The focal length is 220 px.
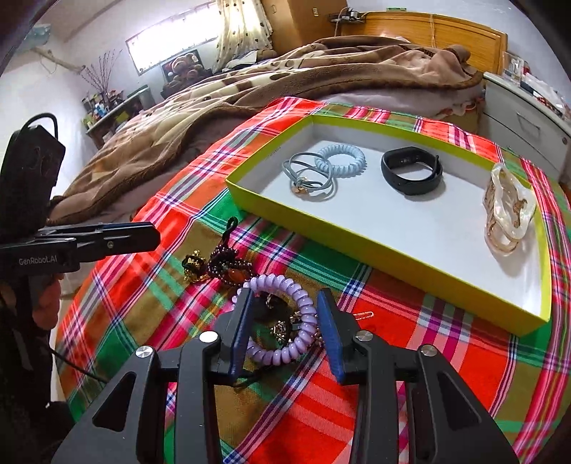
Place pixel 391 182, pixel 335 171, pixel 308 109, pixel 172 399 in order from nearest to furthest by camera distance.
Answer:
pixel 172 399, pixel 391 182, pixel 335 171, pixel 308 109

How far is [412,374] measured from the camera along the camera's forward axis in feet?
0.20

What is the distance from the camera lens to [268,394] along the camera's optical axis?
10.5 centimetres

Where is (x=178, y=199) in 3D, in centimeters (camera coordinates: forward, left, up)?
(24.2, 12.8, 4.9)

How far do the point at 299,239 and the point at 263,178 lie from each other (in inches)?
3.40

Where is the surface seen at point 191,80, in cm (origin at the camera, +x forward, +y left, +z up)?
(152.7, 86.1, 148.7)

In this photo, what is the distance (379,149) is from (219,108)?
1.216ft

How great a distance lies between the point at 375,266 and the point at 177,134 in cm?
67.4

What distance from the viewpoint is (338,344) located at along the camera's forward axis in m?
0.07

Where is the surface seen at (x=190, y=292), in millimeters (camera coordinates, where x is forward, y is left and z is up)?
(162, 75, -42)

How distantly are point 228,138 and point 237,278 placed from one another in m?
0.26

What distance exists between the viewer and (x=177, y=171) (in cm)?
44.2

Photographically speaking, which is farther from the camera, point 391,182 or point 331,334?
point 391,182

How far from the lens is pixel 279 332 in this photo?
0.13m

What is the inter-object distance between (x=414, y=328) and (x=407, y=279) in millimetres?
31

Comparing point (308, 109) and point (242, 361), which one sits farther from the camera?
point (308, 109)

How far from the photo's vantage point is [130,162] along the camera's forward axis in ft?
1.68

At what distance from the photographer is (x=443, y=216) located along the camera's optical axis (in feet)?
0.48

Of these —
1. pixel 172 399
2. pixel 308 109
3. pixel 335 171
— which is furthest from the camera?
pixel 308 109

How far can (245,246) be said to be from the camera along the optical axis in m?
0.17

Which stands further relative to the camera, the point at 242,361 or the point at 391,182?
the point at 391,182

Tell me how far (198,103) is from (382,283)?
0.86m

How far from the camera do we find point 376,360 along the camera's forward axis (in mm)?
62
